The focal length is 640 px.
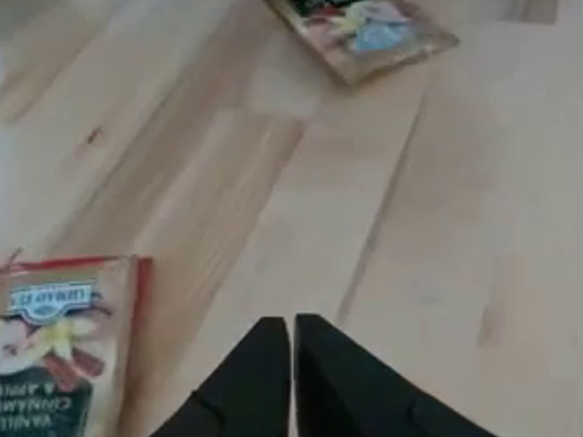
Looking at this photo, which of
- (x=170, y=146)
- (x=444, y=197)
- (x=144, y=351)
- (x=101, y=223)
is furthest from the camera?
(x=170, y=146)

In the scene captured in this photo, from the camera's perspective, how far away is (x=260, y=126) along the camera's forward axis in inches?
11.24

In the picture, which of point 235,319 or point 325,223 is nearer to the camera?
point 235,319

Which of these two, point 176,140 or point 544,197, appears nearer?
point 544,197

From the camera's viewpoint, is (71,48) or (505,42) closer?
(505,42)

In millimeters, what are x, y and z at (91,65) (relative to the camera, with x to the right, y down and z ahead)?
(-112, -85, 349)

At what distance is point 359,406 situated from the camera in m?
0.072

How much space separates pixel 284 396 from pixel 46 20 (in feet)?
1.271

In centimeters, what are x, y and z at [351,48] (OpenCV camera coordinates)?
(2.8, -8.2, 31.3)

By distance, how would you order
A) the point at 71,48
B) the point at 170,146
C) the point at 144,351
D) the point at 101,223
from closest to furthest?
the point at 144,351 → the point at 101,223 → the point at 170,146 → the point at 71,48

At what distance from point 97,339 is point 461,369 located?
0.115 m

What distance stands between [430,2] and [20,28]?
252mm

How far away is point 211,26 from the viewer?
35.3cm

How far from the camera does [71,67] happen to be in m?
0.351

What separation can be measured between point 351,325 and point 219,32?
8.04 inches

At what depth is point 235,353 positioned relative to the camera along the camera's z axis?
8.8 centimetres

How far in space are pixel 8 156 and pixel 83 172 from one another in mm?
48

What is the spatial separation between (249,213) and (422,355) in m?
0.089

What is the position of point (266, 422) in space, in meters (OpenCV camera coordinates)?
(-0.003, 0.022, 0.068)

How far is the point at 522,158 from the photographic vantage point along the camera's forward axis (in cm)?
24.6

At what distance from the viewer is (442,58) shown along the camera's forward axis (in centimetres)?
29.7

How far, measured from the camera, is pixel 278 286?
0.734 feet

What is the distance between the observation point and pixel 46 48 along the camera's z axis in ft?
1.223
